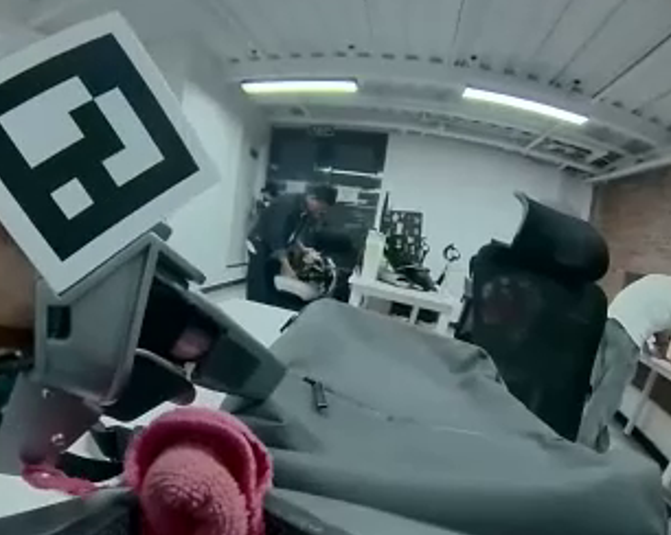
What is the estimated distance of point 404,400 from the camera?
33.4 centimetres

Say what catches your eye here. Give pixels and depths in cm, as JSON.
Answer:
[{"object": "pink cloth", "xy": [198, 527], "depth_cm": 5.8}]

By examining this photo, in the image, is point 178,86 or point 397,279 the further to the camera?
point 178,86

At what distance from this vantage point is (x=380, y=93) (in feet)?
13.850

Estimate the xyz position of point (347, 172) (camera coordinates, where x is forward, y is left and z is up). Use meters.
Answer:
(5.408, -0.225, 1.478)

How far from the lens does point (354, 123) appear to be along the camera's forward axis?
4885mm

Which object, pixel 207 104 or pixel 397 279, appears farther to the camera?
pixel 207 104

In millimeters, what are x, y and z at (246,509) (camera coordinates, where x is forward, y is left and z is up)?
(67, 18, -59)

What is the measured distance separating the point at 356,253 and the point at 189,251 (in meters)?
1.870

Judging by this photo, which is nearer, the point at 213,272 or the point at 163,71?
the point at 163,71

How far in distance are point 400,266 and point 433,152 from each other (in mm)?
3655

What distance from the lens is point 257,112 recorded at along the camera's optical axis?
4.855 meters

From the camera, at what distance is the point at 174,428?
71mm

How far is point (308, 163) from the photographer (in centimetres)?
546.3

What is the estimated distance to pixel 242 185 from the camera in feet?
15.444

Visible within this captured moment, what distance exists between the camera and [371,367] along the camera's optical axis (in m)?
0.383

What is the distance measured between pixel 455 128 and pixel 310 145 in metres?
2.134

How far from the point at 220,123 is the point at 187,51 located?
98.7 cm
